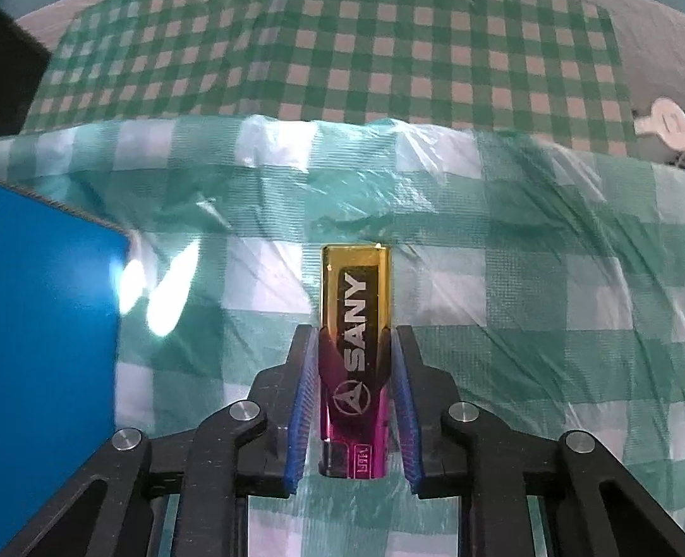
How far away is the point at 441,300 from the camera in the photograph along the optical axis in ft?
0.45

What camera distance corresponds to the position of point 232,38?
0.53 metres

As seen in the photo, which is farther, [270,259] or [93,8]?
[93,8]

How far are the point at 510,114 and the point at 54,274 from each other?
0.55 meters

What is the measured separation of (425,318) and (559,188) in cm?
7.5

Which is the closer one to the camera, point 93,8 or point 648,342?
point 648,342

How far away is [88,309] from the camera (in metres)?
0.13

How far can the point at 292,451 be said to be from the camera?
0.07 m

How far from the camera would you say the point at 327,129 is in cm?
14.7

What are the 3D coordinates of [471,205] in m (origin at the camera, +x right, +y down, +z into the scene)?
(0.048, -0.027, 0.138)

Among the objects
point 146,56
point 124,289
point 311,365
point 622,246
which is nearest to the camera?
point 311,365

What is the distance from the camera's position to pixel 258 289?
5.73 inches

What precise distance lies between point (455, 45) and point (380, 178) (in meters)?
0.49

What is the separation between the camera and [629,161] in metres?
0.13

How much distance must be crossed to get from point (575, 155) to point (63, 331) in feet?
0.69

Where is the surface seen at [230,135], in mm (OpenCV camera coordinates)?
(-48, -60, 153)

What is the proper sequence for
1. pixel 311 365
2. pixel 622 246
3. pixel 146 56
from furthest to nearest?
pixel 146 56 → pixel 622 246 → pixel 311 365

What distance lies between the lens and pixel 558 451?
0.07 metres

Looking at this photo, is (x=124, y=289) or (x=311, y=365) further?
(x=124, y=289)

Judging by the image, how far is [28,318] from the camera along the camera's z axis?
95mm

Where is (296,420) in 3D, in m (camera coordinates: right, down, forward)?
(-0.010, 0.031, 0.080)

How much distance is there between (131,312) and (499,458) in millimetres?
150

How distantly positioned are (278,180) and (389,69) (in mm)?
448
